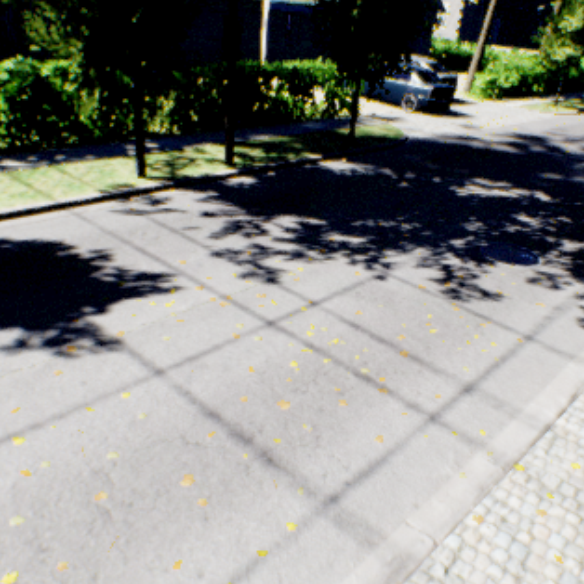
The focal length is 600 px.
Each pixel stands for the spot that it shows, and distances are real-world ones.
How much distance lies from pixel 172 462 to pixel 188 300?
3266 millimetres

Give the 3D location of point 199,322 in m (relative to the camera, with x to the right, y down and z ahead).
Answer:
(-1.20, 0.43, 8.17)

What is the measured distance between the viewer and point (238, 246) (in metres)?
10.6

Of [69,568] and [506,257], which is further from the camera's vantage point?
[506,257]

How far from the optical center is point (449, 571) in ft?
15.8

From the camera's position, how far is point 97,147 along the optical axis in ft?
48.6

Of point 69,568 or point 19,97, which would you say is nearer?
point 69,568

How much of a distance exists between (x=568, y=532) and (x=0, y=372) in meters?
6.13

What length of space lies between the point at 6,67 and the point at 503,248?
11.3 meters

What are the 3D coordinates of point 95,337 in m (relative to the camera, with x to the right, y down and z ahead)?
(-2.39, 0.58, 7.68)

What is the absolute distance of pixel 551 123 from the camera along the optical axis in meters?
25.2

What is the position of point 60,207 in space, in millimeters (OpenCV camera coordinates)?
(-4152, -1520, 11408)

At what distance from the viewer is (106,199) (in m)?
12.0

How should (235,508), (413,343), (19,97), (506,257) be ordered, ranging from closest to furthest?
(235,508) → (413,343) → (506,257) → (19,97)

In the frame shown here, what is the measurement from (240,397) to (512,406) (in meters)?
3.24

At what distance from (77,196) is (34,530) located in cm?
793

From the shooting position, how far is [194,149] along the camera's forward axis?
15477 millimetres

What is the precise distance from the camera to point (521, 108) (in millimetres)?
27703

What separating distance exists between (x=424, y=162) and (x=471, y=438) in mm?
12152

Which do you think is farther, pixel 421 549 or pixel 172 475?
pixel 172 475

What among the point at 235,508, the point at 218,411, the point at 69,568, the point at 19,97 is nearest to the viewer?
the point at 69,568

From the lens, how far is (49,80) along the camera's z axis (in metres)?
14.3

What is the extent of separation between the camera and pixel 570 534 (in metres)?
5.20
